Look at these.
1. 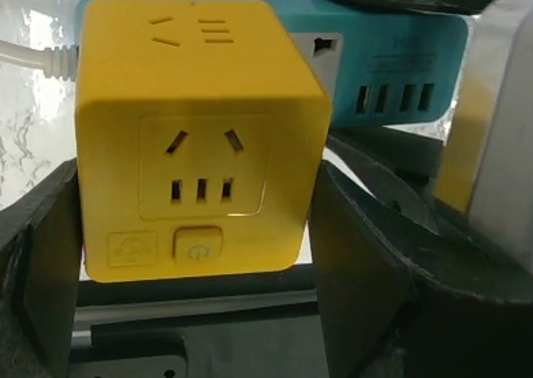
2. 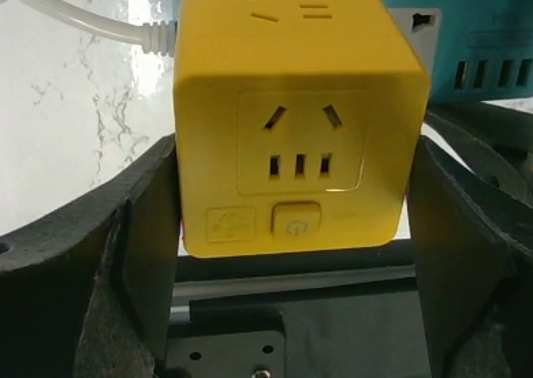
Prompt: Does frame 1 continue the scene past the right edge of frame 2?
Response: yes

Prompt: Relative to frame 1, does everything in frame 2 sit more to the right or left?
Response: right

